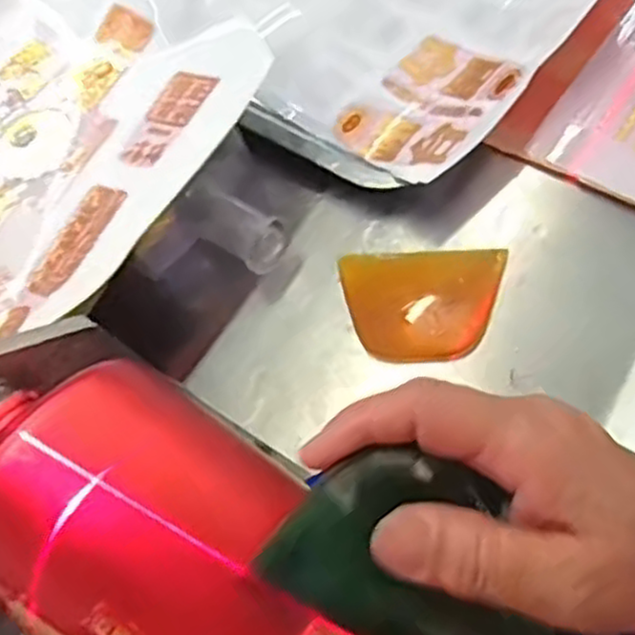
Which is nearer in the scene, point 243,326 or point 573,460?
point 573,460

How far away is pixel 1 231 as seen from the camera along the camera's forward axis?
390mm

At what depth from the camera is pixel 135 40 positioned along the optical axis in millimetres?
417

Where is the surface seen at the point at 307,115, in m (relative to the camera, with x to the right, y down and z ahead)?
(-0.004, -0.121, 0.442)

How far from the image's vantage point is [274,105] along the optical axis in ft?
1.471

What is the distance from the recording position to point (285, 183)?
42.8 centimetres

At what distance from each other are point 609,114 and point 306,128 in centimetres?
17.3

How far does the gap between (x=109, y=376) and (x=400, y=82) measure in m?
0.263

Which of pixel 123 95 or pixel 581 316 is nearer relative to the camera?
pixel 581 316

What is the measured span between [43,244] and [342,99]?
186 mm

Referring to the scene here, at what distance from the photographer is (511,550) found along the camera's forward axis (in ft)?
0.657

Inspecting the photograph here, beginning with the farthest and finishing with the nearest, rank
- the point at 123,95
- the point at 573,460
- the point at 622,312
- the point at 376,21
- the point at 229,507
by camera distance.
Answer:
the point at 376,21 → the point at 123,95 → the point at 622,312 → the point at 229,507 → the point at 573,460

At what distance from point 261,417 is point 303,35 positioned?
0.802 ft

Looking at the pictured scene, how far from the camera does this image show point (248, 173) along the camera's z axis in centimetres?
42.1

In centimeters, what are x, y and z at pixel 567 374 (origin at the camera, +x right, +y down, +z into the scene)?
(12.2, 2.8, 34.8)

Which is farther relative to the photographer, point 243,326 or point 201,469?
point 243,326

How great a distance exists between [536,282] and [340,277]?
0.335 feet

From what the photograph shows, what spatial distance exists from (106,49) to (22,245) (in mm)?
121

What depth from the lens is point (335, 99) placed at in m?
0.444

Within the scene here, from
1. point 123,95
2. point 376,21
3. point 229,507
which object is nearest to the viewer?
point 229,507

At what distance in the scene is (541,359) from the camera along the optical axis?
1.160 feet

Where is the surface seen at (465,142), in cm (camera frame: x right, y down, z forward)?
(7.9, -9.3, 38.2)

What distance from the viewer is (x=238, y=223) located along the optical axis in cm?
38.0
